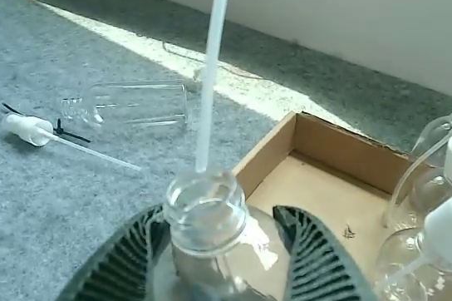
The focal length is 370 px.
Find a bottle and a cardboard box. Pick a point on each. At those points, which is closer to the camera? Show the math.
Bottle: pixel (220, 269), depth ≈ 10.6 cm
Cardboard box: pixel (312, 165), depth ≈ 32.2 cm
Depths: 10.6 < 32.2
Closer to the camera: bottle
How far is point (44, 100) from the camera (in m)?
0.38
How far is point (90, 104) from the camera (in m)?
0.38
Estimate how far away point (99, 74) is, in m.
0.42
